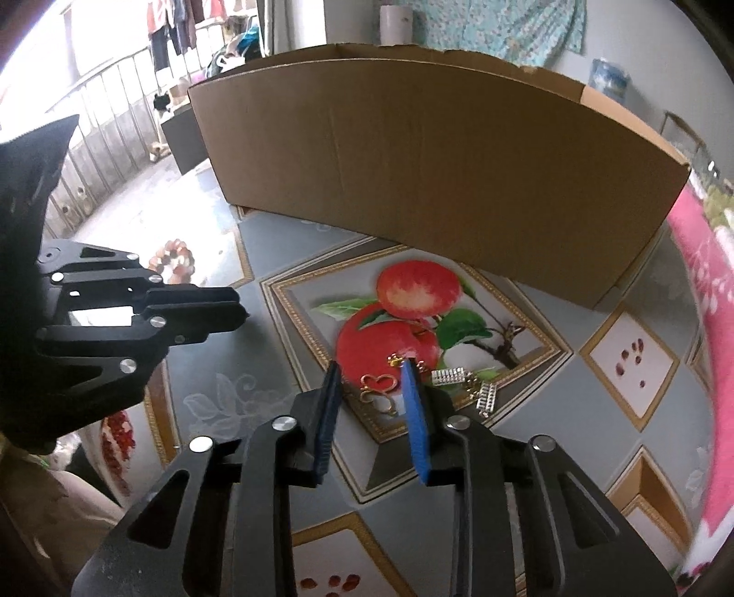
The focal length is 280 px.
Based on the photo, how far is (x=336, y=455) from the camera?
109 millimetres

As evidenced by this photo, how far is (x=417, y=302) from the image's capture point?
0.153 metres

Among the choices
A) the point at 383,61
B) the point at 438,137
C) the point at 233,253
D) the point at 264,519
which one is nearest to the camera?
the point at 264,519

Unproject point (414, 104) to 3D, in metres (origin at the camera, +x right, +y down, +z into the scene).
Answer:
(0.017, -0.085, 0.098)

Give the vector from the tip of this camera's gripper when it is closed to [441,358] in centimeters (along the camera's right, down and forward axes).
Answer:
(3.2, -0.9, 0.5)

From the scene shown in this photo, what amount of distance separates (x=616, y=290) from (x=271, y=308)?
237mm

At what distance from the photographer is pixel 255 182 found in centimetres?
18.1

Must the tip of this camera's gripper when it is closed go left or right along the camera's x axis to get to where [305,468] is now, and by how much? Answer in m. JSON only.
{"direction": "left", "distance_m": 0.020}

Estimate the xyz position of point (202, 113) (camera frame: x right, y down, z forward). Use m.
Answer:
(-0.120, -0.133, 0.138)

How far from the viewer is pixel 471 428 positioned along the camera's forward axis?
7.4 cm

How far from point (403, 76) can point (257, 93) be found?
0.280 feet

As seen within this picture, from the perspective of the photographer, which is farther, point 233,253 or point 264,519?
point 233,253

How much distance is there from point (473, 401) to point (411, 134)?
12.7cm

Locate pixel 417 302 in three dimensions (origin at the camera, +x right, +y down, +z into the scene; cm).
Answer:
(2.4, 0.0, 15.3)

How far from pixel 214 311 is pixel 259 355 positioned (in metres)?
0.033

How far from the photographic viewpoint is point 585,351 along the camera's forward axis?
12.9 centimetres

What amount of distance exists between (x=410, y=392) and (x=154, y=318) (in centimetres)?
11.3

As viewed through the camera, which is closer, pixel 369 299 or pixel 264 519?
pixel 264 519

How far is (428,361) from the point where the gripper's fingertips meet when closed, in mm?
27

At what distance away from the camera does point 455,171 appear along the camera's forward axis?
0.391 ft

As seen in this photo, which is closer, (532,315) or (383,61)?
(383,61)

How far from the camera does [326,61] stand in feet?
0.297

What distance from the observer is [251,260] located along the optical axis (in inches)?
6.96

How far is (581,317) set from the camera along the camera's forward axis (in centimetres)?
14.2

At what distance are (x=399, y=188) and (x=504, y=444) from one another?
12.8 centimetres

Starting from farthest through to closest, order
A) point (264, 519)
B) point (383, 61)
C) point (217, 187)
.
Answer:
point (217, 187) > point (383, 61) > point (264, 519)

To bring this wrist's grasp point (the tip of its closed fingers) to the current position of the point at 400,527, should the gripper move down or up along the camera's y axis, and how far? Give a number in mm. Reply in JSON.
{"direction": "down", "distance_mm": 57}
